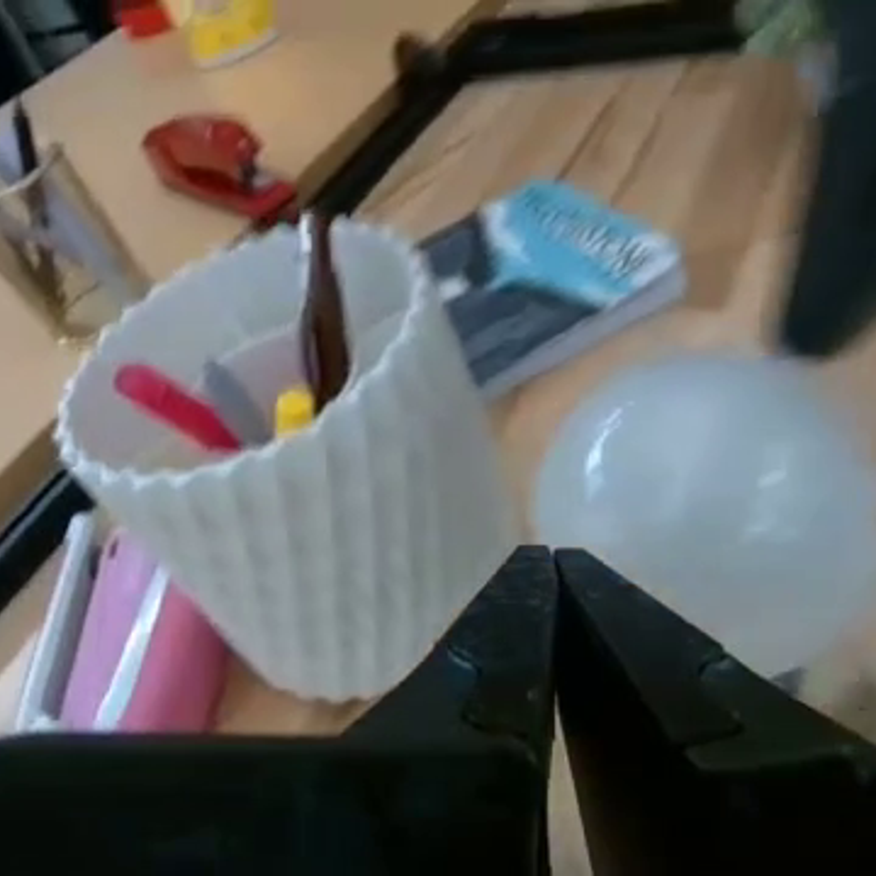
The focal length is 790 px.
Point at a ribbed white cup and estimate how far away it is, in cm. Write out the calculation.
Pixel: (332, 536)
Edge pixels: (175, 578), (448, 324)
Size in pixels = √((448 - 175)² + (578 - 324)²) = 373 px
Real size ≈ 10.5 cm
Depth = focal length × real size / size in pixels = 790 × 10.5 / 373 = 22.2 cm
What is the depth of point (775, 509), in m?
0.12
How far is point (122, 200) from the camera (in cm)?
68.0
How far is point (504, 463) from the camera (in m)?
0.33
